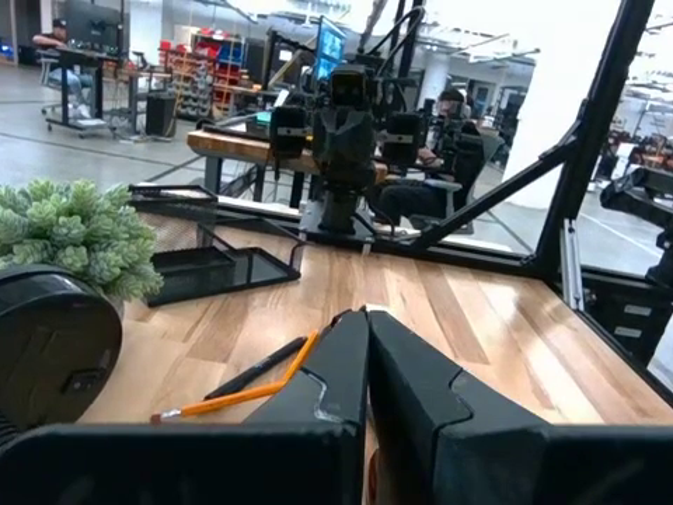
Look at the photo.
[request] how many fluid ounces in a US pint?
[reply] 16 fl oz
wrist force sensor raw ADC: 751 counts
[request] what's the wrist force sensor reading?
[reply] The wrist force sensor reads 751 counts.
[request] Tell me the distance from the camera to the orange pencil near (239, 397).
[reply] About 0.34m.
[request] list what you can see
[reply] A wooden table with a green plant, a black mesh organizer, an orange pencil and a dark pen-like stick, plus robot gear, desks and seated people behind.
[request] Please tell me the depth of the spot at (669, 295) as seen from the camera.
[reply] I'd say 0.78m.
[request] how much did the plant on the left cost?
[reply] Can't tell the plant's price from a photo.
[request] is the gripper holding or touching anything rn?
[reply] Its fingertips look closed right by the orange pencil and the dark stick, but I can't tell for sure if it's gripping either.
